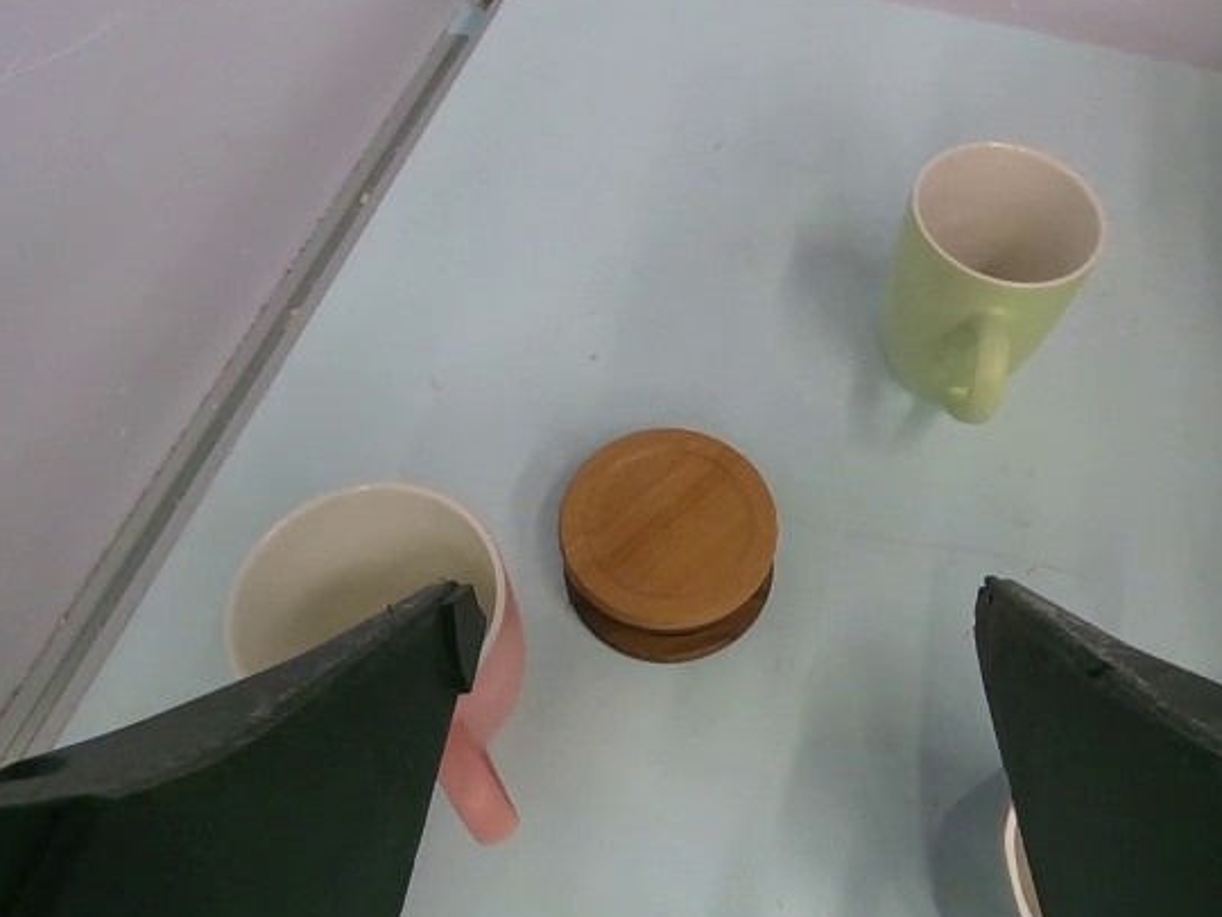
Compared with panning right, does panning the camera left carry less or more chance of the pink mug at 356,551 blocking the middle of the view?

more

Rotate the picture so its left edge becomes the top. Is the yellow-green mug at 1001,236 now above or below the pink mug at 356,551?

below

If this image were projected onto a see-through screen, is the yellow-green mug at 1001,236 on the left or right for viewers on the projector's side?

right

